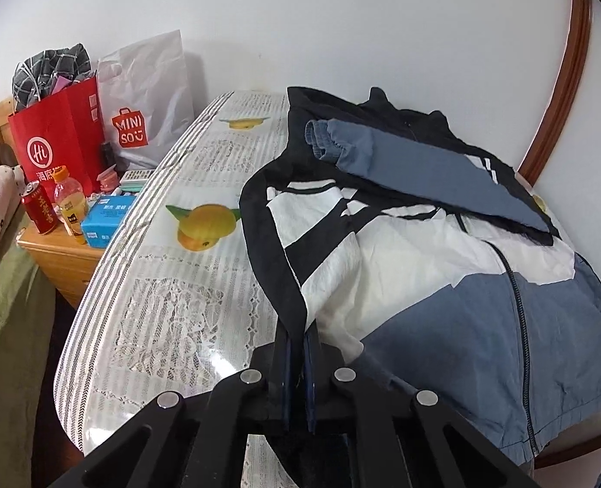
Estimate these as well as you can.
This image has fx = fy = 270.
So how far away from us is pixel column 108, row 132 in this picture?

Approximately 17.6 in.

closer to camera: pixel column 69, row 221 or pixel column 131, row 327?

Pixel column 131, row 327 is closer to the camera.

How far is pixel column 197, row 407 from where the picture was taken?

The camera is 2.5 in from pixel column 197, row 407.

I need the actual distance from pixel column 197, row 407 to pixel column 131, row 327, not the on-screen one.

The distance is about 4.9 in.

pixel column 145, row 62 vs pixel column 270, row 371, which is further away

Pixel column 145, row 62, it's more distant.

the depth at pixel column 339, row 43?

I'd say 17.8 in.

